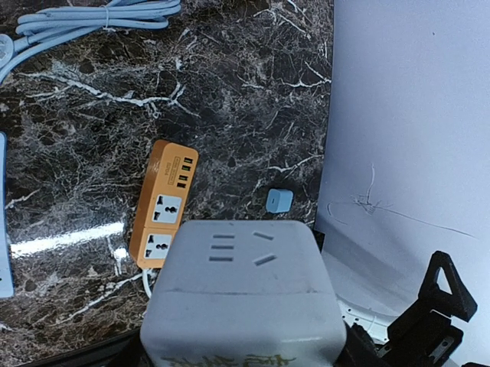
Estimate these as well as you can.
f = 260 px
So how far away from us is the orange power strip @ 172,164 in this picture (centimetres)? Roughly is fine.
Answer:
30 centimetres
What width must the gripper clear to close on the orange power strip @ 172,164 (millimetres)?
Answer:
55 millimetres
